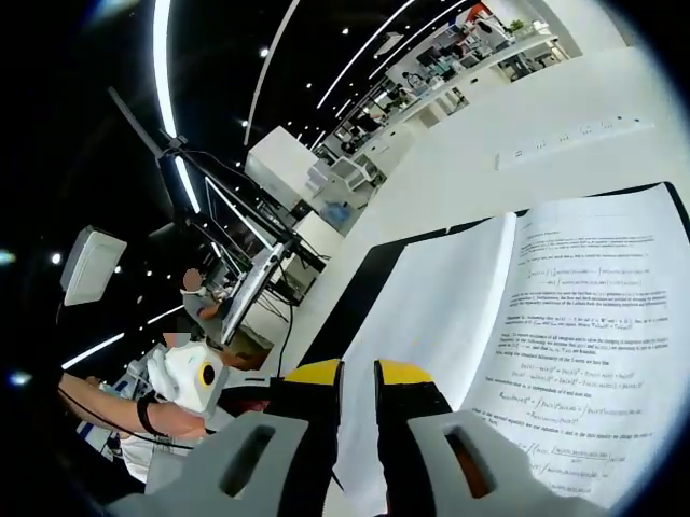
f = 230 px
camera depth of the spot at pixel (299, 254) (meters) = 0.686
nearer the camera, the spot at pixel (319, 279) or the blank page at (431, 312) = blank page at (431, 312)
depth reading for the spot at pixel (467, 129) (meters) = 0.479
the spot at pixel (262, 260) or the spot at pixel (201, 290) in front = spot at pixel (262, 260)
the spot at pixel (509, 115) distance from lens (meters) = 0.339
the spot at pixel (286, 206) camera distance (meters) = 4.682
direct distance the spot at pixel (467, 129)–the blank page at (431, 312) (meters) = 0.538
